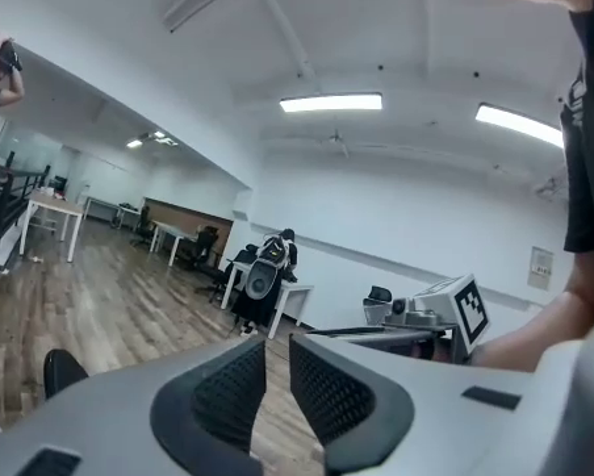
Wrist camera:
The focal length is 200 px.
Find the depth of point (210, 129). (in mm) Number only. 2766
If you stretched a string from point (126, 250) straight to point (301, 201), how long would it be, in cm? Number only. 399.2
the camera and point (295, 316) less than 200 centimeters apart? no
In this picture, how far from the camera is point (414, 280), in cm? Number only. 273.1
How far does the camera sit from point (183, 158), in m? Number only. 5.091
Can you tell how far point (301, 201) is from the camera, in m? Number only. 3.562
